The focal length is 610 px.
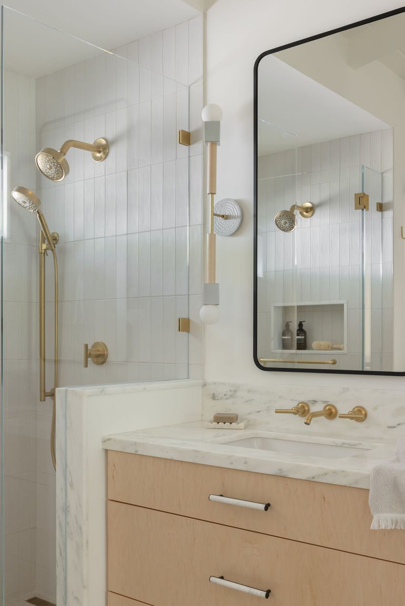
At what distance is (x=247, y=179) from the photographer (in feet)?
7.77

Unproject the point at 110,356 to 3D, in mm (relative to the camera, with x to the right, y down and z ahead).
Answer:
(-309, 180, 2041)

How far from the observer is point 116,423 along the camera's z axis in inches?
76.6

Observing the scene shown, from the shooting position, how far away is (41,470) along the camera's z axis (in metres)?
1.83

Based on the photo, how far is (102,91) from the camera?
208 cm

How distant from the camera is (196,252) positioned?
245 centimetres

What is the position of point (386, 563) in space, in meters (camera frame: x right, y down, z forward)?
(0.41, 0.58, 1.33)

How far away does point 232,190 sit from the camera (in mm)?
2411

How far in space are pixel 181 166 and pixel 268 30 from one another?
59cm

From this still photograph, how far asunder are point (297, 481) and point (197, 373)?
3.21 feet

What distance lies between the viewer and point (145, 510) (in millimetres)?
1787

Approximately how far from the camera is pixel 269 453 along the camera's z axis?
1612mm

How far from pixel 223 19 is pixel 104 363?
4.76 ft

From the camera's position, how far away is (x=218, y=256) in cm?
244

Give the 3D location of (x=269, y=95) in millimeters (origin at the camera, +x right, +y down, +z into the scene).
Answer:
(243, -761, 2295)

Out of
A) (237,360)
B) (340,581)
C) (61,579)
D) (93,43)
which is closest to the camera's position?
(340,581)

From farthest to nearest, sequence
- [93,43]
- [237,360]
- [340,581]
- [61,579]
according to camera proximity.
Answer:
[93,43] > [237,360] > [61,579] > [340,581]

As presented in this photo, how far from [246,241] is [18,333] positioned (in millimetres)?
963

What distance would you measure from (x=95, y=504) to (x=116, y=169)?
111 centimetres

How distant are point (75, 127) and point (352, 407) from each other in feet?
4.16

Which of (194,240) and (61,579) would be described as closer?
(61,579)

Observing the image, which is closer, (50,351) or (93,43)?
(50,351)

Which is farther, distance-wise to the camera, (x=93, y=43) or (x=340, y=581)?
(x=93, y=43)
